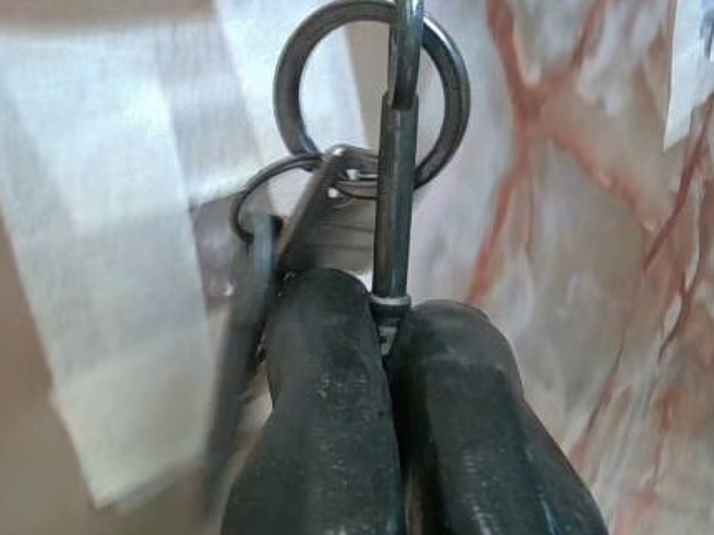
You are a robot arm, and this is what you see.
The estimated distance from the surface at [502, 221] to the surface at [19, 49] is 15.7 centimetres.
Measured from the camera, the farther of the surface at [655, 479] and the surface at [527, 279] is the surface at [655, 479].
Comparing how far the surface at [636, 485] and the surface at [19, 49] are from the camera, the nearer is the surface at [19, 49].
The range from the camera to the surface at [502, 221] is 22.4 centimetres.
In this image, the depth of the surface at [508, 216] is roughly 22.8 centimetres.
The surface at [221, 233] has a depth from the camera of 13.8 centimetres.
